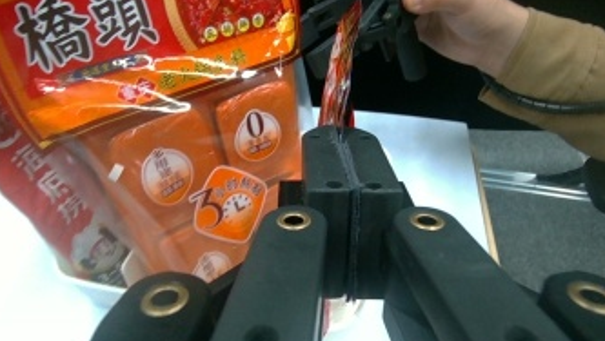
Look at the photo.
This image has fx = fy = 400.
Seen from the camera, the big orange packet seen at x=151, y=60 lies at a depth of 230 mm.
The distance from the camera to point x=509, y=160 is 1412 mm.
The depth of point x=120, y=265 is 297 mm.
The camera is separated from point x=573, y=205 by 1247 mm.
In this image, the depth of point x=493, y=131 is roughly 1539 mm.
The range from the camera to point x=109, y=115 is 221 mm.
